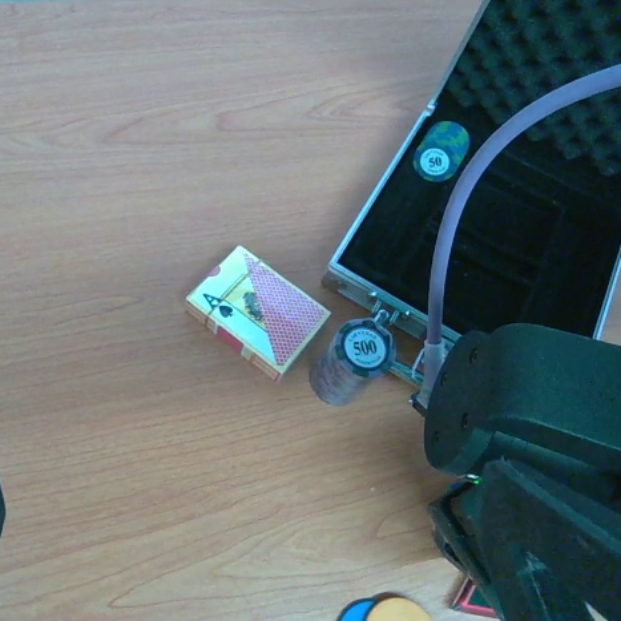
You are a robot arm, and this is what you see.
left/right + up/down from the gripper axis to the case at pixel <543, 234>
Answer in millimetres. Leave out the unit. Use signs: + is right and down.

263, 61

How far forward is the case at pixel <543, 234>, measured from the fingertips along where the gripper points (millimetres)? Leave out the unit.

360

